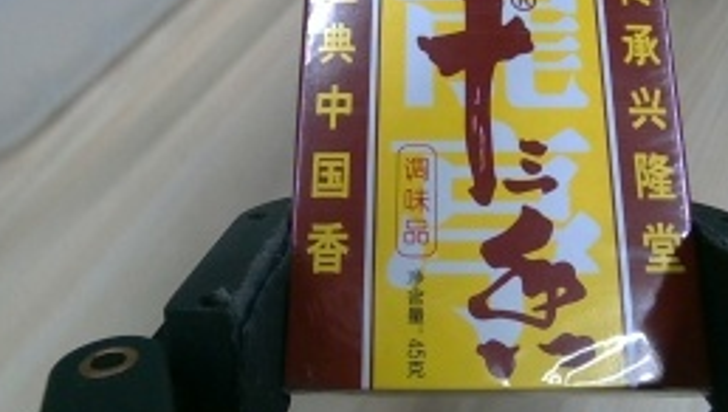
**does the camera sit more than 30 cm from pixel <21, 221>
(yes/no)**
no

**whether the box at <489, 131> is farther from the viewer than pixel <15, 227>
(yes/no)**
no

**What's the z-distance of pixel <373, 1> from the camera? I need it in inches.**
3.8 in

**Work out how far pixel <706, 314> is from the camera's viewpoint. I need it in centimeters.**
7.9 cm

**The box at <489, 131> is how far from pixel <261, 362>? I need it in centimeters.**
4.5 cm

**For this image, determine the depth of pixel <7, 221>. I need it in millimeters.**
183 mm

